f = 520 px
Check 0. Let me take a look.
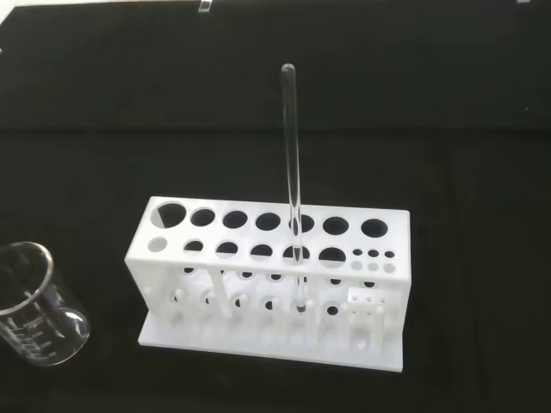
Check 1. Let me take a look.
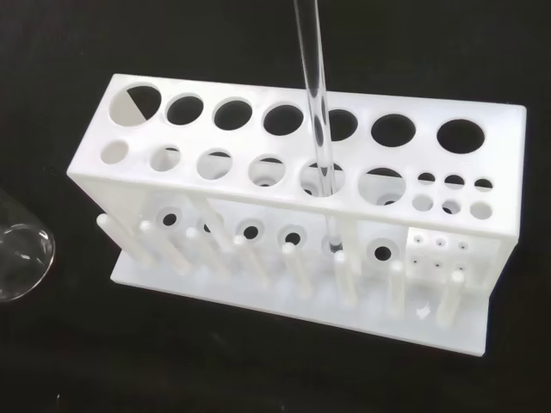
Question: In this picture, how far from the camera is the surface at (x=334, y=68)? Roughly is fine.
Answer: 40 cm

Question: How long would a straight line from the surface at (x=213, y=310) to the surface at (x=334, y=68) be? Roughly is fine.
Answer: 21 cm

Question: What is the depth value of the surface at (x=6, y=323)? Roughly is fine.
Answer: 35 cm

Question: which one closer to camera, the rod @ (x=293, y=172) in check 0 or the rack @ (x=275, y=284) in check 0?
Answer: the rod

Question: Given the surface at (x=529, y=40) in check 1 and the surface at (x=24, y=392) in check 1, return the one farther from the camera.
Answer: the surface at (x=529, y=40) in check 1

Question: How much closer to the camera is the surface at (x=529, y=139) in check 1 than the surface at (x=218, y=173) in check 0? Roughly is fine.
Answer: 27 cm

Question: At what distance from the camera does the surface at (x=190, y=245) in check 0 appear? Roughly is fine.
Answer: 44 cm

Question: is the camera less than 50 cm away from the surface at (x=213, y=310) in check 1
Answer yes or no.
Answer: yes

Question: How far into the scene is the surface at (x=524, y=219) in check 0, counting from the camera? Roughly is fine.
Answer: 54 cm

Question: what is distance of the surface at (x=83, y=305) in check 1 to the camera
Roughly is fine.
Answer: 34 cm

